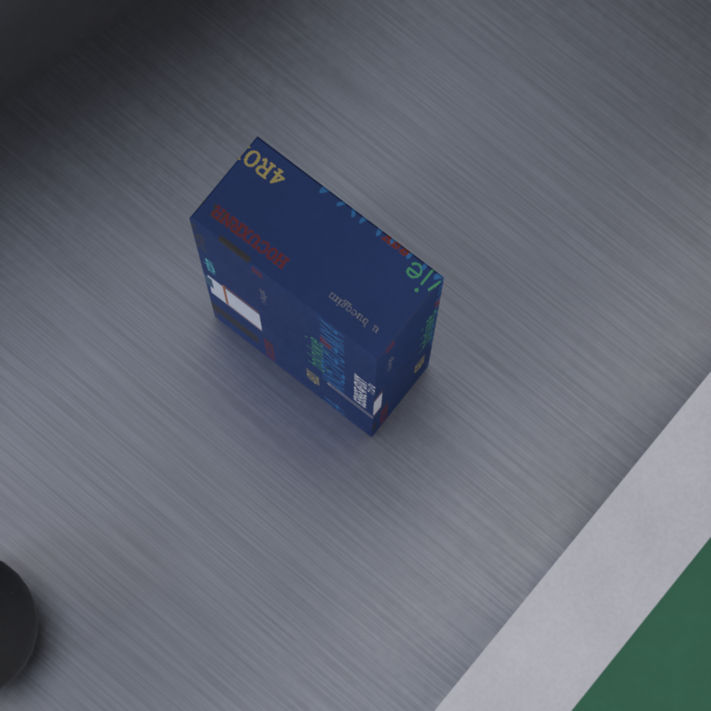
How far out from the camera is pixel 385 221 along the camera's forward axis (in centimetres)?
94.2

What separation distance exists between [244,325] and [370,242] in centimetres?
13.3

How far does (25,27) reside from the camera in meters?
0.900

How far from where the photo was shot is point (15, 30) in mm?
896

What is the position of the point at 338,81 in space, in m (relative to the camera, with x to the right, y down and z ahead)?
(-0.007, -0.120, 0.955)

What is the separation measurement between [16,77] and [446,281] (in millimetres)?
204

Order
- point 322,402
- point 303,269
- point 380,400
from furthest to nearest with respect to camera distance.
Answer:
point 322,402
point 380,400
point 303,269

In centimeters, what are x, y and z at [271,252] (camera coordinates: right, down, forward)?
(-3.0, -3.7, 77.7)

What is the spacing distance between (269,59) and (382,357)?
0.227m

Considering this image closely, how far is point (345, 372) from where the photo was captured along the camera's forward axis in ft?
2.726

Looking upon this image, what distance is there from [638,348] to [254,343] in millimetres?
163

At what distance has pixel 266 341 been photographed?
2.936ft

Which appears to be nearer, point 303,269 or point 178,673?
point 303,269

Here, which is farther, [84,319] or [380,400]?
[84,319]

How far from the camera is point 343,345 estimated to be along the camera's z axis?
2.582ft

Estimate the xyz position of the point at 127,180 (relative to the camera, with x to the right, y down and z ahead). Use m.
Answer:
(-0.099, -0.076, 0.945)

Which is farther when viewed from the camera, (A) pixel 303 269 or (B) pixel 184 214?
(B) pixel 184 214

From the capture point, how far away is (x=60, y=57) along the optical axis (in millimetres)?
952

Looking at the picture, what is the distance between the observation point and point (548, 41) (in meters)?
0.959

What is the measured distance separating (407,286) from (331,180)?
181 mm

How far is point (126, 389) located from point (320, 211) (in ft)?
0.593

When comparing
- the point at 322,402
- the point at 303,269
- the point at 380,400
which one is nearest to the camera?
the point at 303,269

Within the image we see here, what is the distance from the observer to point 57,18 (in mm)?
914
